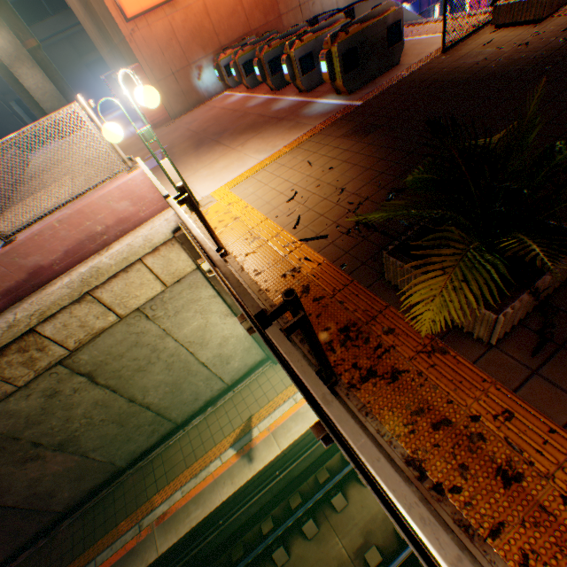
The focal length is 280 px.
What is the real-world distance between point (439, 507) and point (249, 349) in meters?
7.84

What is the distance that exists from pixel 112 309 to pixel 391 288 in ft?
19.3

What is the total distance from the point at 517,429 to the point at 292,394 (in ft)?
25.4

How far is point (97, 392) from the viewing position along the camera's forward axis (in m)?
7.10

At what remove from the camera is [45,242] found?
16.8 feet

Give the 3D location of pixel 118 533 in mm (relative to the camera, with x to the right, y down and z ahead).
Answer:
(-4694, 7111, 8055)

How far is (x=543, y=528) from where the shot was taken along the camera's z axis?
1.54 m

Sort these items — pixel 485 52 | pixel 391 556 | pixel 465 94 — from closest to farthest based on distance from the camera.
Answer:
pixel 465 94
pixel 485 52
pixel 391 556

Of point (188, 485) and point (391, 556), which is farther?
point (188, 485)

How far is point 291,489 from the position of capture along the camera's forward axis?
8594 millimetres

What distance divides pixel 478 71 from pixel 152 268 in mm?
7615

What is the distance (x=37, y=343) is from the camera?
573 cm

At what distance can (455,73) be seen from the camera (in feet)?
18.7

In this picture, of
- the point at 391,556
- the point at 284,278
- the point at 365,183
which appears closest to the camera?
the point at 284,278

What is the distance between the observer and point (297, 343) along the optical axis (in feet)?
9.29

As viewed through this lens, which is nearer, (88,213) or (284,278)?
(284,278)

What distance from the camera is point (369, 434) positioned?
7.17 feet

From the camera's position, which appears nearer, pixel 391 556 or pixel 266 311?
pixel 266 311

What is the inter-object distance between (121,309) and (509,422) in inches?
265

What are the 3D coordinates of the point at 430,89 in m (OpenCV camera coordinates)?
(2.90, -3.83, 5.61)

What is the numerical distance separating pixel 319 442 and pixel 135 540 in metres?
5.68

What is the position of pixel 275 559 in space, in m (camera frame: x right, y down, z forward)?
(-0.22, 7.26, 7.45)

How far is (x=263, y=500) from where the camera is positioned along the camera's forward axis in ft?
27.6
